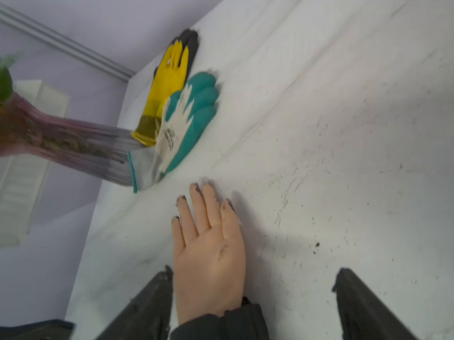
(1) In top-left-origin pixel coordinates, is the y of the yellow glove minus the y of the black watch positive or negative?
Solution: negative
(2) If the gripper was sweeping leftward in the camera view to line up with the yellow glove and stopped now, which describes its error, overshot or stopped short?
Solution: stopped short
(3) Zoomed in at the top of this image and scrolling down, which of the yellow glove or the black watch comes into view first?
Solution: the yellow glove
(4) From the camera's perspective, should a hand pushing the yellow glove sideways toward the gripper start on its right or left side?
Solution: left
